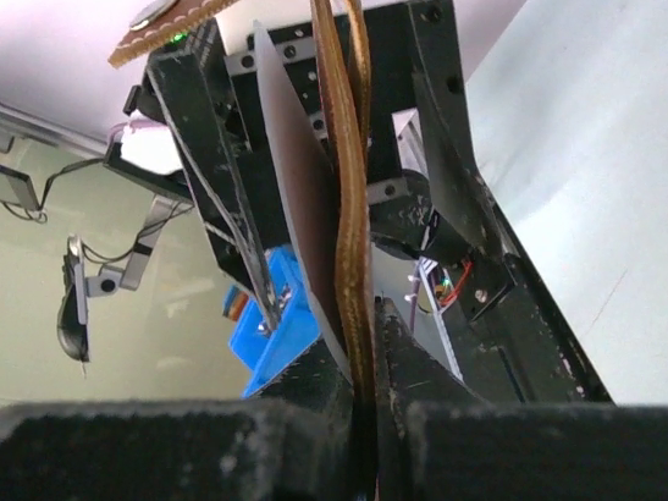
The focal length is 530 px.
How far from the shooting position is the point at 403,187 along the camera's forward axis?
290 millimetres

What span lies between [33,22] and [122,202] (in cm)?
35.5

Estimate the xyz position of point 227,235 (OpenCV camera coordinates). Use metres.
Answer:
(-0.048, -0.007, 0.243)

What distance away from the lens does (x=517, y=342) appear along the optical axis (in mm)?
510

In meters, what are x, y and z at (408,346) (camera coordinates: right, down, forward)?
(0.015, 0.019, 0.102)

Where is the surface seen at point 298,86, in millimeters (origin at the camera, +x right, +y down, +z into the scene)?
(-16, -77, 246)

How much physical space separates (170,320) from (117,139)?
1088 mm

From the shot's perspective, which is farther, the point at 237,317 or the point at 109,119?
the point at 237,317

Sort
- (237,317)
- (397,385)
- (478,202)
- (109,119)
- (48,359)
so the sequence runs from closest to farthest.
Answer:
(397,385) < (478,202) < (109,119) < (237,317) < (48,359)

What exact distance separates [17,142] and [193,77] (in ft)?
2.33

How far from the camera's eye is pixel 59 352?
1455 mm

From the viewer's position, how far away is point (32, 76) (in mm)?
740

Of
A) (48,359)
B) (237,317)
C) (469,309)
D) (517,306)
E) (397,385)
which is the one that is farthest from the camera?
(48,359)

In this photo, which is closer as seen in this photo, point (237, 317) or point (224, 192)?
point (224, 192)

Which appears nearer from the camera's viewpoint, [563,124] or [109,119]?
[563,124]

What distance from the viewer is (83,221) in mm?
981

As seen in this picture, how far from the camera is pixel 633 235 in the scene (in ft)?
1.43

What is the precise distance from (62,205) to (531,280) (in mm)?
820

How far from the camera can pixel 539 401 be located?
46.6cm

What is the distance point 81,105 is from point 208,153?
25.95 inches

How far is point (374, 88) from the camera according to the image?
0.821 feet

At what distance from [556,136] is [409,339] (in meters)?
0.52

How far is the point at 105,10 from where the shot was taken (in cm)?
68.5
